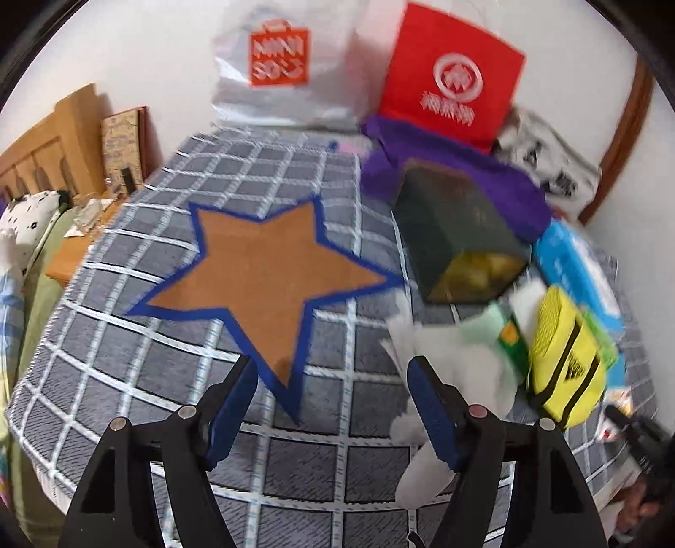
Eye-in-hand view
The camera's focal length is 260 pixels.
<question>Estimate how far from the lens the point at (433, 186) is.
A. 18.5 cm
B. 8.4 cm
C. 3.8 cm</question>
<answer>A</answer>
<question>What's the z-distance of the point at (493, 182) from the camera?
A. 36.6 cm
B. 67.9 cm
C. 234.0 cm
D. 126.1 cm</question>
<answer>A</answer>
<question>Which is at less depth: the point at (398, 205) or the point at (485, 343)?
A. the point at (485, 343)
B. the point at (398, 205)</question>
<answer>A</answer>
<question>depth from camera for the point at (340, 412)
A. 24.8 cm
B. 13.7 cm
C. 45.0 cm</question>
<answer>B</answer>
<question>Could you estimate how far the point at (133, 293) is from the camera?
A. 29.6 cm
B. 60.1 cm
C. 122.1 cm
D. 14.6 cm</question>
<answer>D</answer>
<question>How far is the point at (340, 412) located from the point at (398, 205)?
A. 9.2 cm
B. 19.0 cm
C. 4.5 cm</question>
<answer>B</answer>
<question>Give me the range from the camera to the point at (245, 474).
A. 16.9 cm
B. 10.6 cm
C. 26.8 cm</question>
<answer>B</answer>
